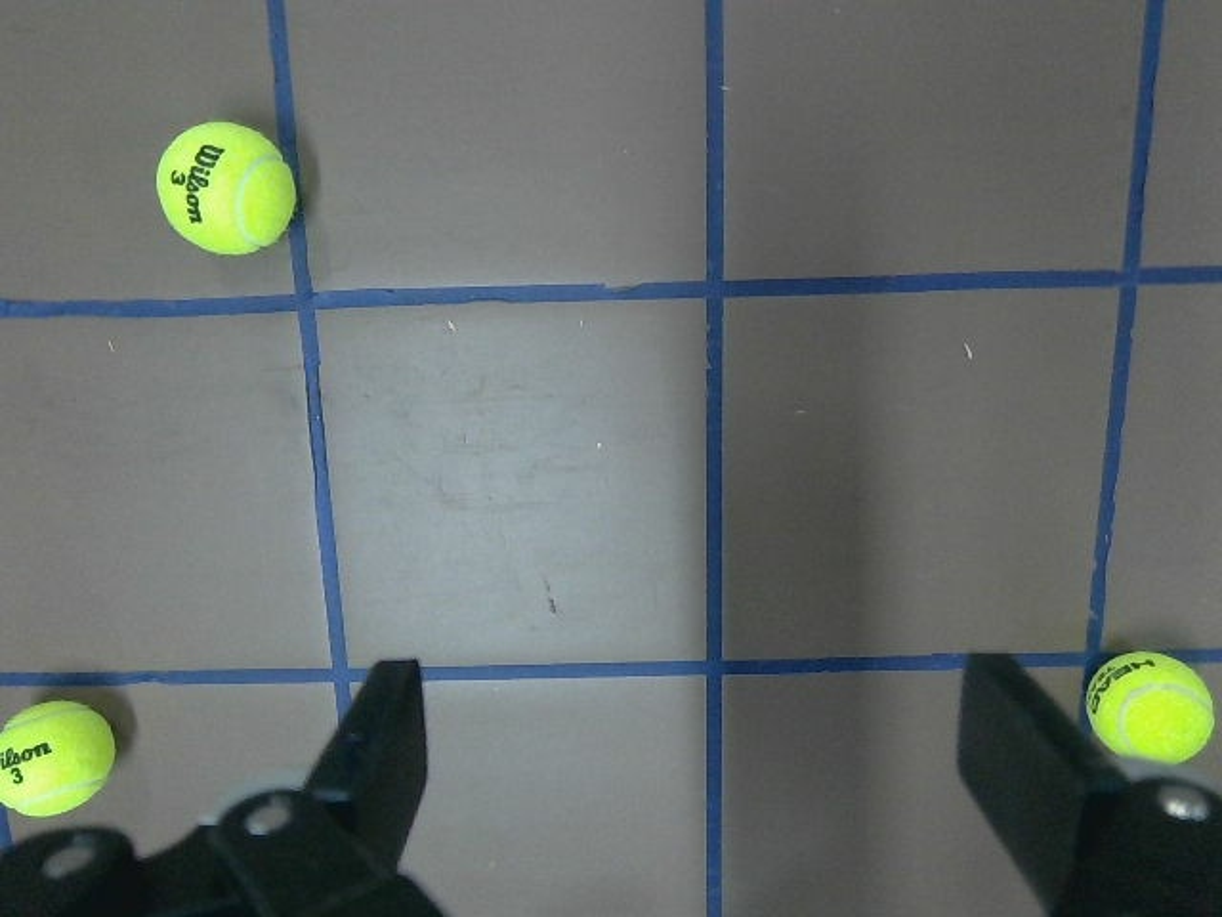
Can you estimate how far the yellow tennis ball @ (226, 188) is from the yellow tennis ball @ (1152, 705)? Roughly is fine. Around 23 inches.
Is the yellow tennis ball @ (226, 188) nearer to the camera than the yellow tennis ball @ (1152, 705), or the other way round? The yellow tennis ball @ (226, 188) is closest.
